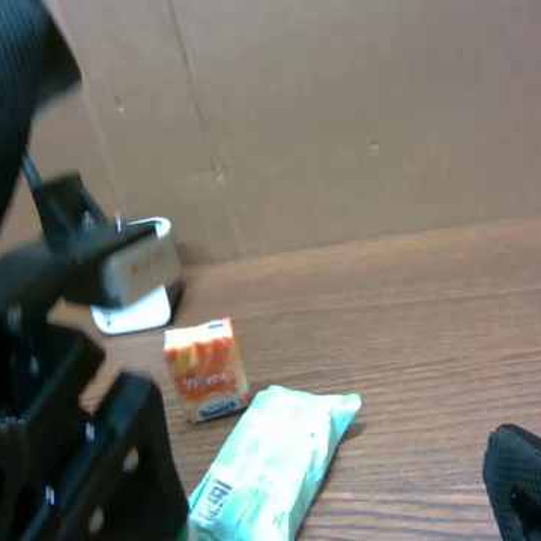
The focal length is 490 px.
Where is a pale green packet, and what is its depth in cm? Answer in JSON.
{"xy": [250, 501], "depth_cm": 28.3}
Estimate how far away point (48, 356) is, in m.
0.159
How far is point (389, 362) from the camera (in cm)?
39.4
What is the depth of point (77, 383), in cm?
15.8
